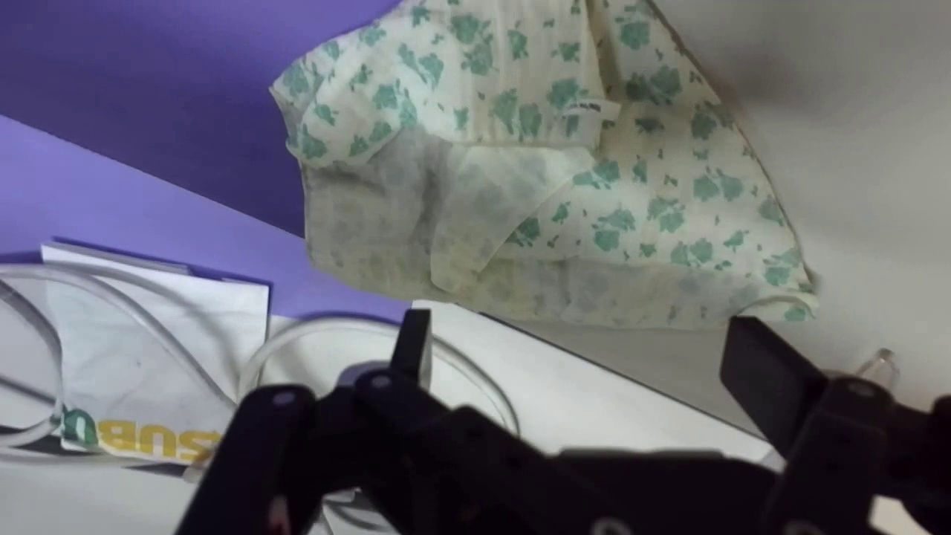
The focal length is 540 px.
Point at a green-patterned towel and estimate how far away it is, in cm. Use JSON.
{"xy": [536, 184], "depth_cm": 30.9}
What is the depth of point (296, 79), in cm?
26.3
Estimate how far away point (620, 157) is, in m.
0.299
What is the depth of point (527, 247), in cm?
32.6
